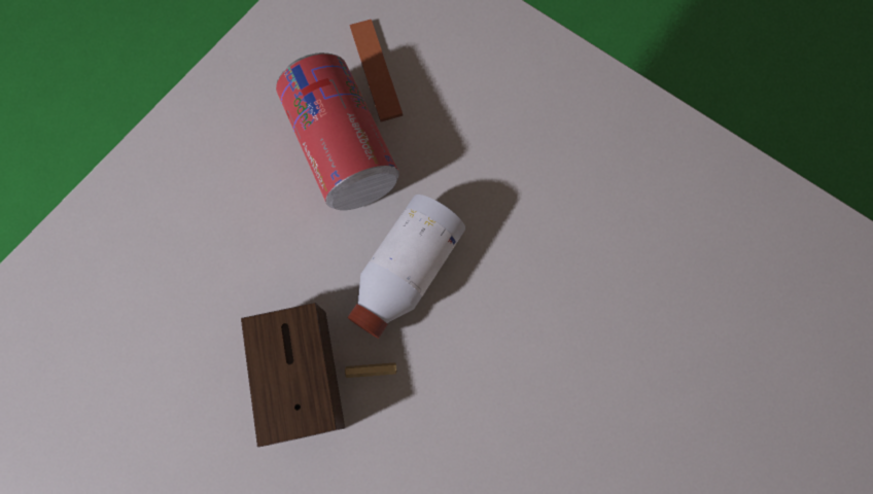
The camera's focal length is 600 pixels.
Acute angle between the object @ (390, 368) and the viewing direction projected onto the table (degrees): 84
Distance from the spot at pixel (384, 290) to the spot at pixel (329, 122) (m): 0.142
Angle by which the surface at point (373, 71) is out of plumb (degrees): 90
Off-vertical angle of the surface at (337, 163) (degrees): 69
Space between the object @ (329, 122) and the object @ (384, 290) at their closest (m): 0.020
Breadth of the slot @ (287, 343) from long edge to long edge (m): 0.006
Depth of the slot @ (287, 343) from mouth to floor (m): 0.004
